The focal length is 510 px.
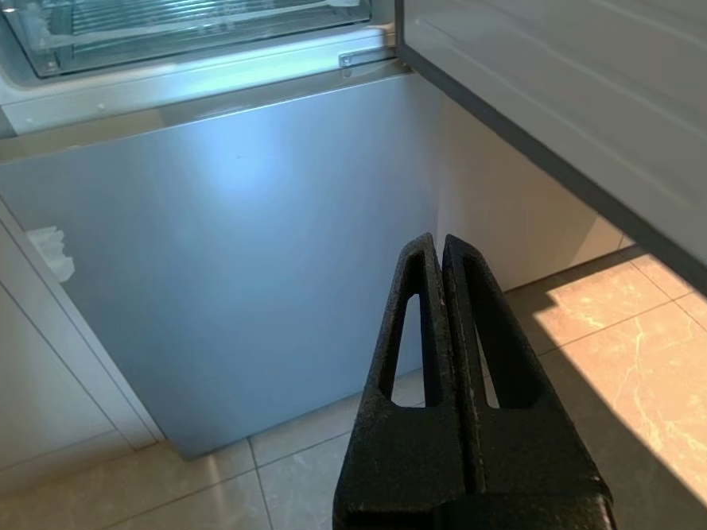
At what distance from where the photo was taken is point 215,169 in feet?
2.47

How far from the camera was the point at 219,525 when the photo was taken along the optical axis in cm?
110.2

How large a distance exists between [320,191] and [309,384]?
51.4 centimetres

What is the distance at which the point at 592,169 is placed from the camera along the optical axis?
1.562 ft

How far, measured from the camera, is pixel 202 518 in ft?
3.66

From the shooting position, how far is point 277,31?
0.76 meters

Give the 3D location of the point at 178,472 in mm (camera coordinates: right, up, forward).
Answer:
(-389, -464, 1193)

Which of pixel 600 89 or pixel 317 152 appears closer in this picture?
pixel 600 89

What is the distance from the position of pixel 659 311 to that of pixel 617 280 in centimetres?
15.1

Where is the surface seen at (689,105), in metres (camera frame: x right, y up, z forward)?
(0.246, 0.118, 0.363)

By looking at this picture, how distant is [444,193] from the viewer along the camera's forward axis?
3.201 feet

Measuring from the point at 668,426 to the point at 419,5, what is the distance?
3.704 ft

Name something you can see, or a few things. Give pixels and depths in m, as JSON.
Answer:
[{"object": "bottom door", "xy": [227, 267], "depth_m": 0.873}]

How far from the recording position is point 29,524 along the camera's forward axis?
3.721 feet

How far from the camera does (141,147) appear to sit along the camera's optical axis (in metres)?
0.69

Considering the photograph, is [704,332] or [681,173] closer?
[681,173]

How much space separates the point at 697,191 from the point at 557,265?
42.03 inches

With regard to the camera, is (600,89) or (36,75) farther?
(36,75)
